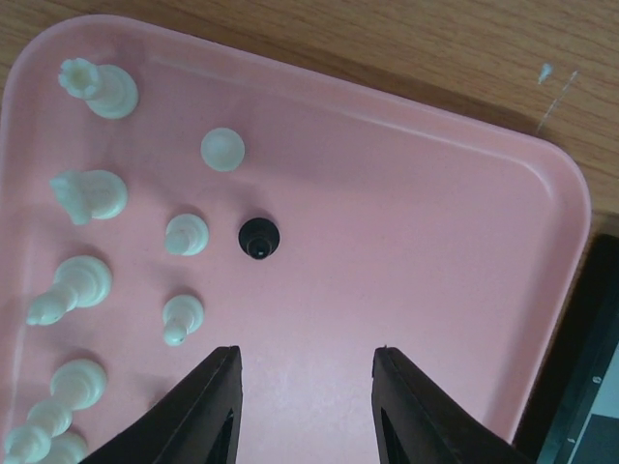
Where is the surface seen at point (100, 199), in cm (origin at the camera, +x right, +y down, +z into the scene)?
(-6.9, -1.2, 12.6)

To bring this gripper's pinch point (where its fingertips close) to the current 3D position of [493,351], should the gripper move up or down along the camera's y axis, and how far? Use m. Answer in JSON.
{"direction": "down", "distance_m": 0.019}

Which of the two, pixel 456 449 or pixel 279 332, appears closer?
pixel 456 449

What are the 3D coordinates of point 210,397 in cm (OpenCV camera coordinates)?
(-1.7, 3.0, 6.8)

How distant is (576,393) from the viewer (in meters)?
0.17

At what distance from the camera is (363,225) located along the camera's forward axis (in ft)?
0.50

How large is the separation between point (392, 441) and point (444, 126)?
4.50 inches

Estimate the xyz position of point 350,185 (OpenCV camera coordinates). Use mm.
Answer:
(18, -19, 150)

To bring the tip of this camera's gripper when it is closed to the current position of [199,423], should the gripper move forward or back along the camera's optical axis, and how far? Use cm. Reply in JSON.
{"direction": "back", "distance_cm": 3.3}

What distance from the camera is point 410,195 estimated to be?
0.15 metres

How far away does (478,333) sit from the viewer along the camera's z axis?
16.9 centimetres

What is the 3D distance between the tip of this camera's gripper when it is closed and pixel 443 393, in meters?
0.04

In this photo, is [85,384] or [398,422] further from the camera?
[85,384]

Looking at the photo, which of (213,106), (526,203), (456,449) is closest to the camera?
(456,449)

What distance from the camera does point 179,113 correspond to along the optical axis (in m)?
0.14

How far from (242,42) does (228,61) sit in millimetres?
12

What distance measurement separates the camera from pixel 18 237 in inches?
5.38

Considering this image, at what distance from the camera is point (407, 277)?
0.16 metres

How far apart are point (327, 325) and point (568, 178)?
116mm

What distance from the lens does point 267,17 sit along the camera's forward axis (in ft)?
0.45

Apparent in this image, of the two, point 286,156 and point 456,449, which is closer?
point 456,449

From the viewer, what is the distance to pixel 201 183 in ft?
0.47

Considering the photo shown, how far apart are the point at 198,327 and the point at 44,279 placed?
0.06 metres

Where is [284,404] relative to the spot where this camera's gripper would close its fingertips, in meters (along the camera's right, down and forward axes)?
(-0.010, 0.040, 0.069)

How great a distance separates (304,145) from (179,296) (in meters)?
0.08

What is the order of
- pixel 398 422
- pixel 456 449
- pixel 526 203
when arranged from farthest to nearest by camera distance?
pixel 526 203
pixel 398 422
pixel 456 449

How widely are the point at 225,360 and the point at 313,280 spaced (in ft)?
0.25
